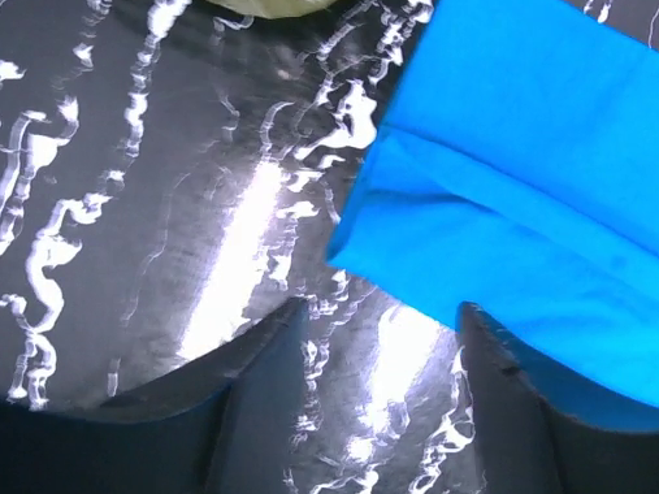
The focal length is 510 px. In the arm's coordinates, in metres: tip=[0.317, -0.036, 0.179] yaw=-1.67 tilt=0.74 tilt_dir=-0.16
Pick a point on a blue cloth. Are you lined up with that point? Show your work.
Blue cloth: at (562, 180)
Where the gripper would land if it went straight down: (370, 247)
Gap right in the picture ≈ 0.117 m
Gap up in the picture ≈ 0.043 m
Picture right, in the arm's axes = (cos(yaw), sin(yaw)) = (cos(-1.67), sin(-1.67)) = (-0.099, -0.995)
Picture up, in the arm's axes = (-sin(yaw), cos(yaw)) = (0.995, -0.099)
Move = gap right × picture right + gap up × picture up = 0.117 × (-0.099, -0.995) + 0.043 × (0.995, -0.099) = (0.031, -0.121) m
New position = tip + move = (0.317, -0.036) + (0.031, -0.121) = (0.348, -0.157) m
Length of the move = √(0.031² + (-0.121)²) = 0.125 m
Lined up (within 0.02 m)? 0.125 ≥ 0.02, so no
